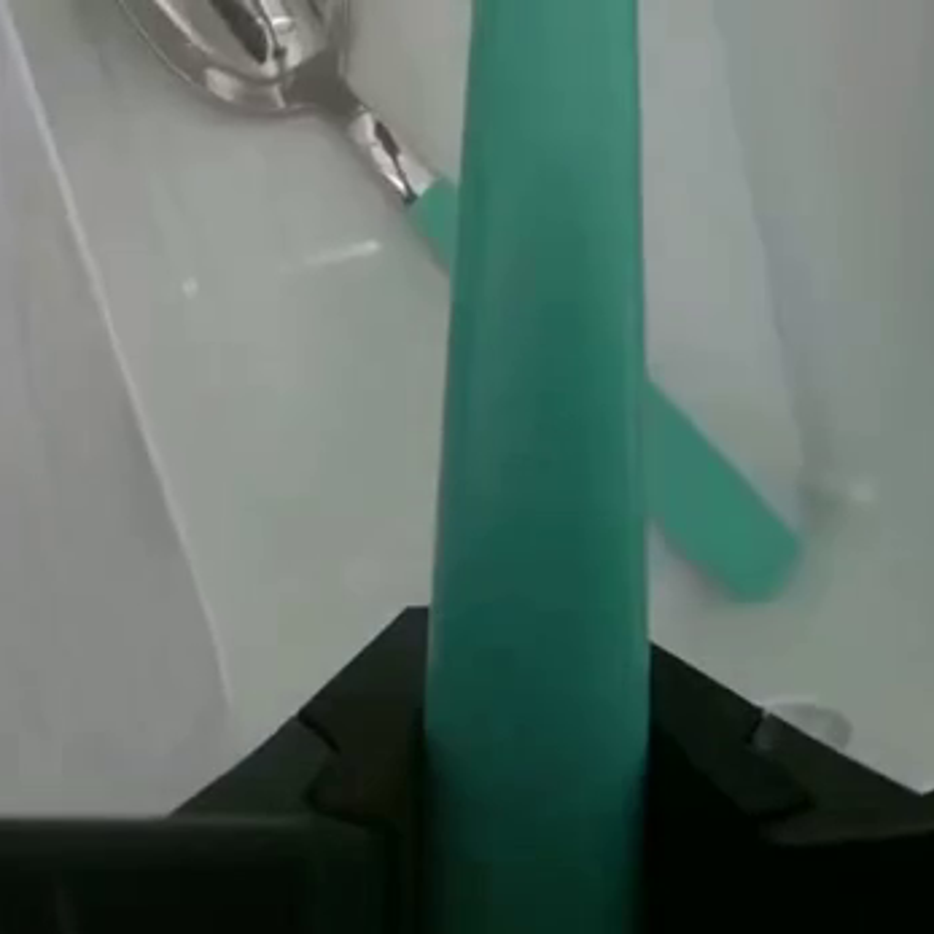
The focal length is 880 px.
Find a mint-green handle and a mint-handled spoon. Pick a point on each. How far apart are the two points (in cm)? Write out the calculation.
Mint-green handle: pixel (534, 676), depth ≈ 6.8 cm
Mint-handled spoon: pixel (254, 49), depth ≈ 17.7 cm
Difference across the image ≈ 11.2 cm
Depth difference = 17.7 − 6.8 = 10.9 cm
Distance = √(difference across the image² + depth difference²) = √(11.2² + 10.9²) = 15.6 cm
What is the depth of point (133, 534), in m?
0.193
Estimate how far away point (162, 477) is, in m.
0.192
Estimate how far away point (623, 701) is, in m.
0.068
